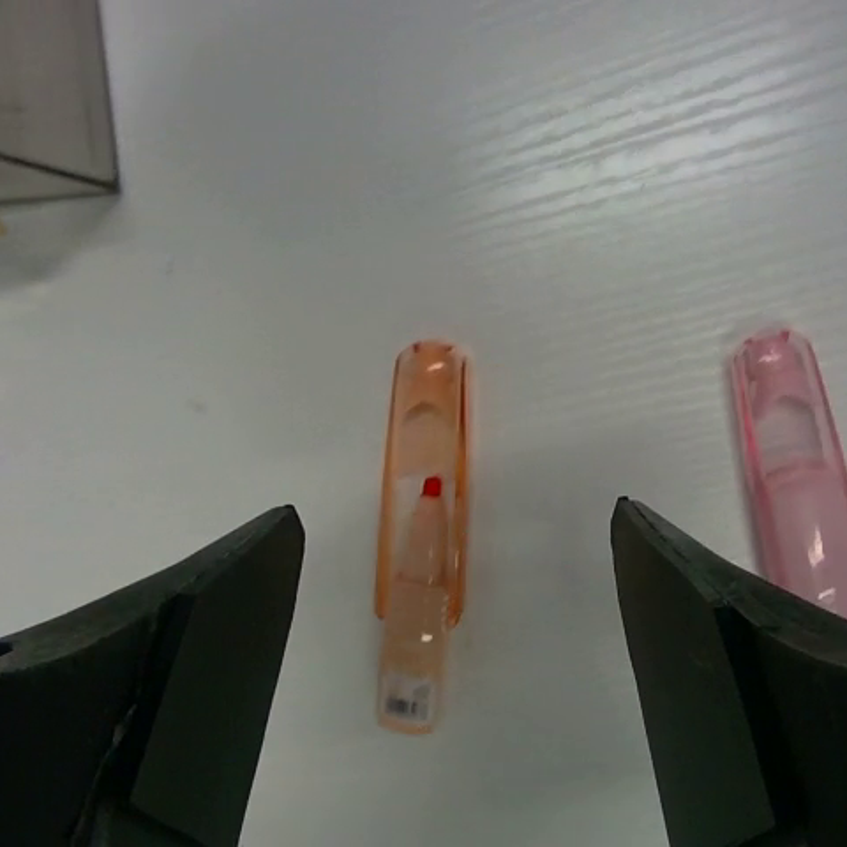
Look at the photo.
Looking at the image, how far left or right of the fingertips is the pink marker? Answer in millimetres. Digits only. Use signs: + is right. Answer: 92
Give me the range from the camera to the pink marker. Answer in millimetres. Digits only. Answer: 187
